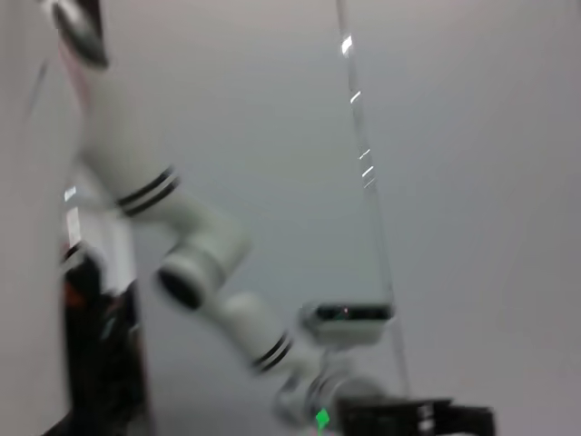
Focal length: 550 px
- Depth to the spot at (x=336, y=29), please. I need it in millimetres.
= 956
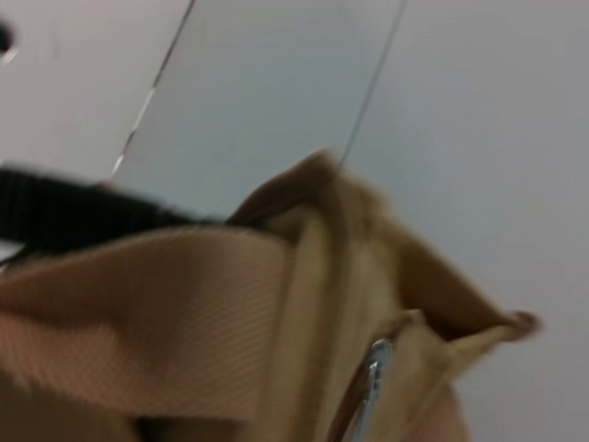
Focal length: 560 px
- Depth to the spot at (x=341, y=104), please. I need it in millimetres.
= 780
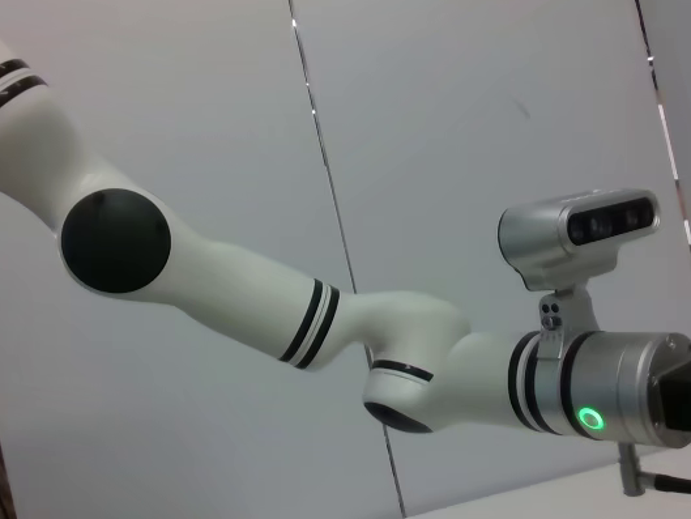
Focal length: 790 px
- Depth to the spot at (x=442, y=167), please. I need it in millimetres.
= 941
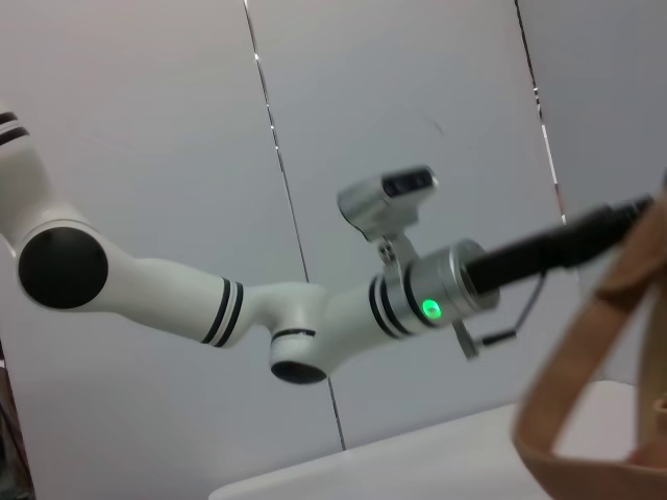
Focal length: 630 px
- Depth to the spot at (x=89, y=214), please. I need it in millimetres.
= 864
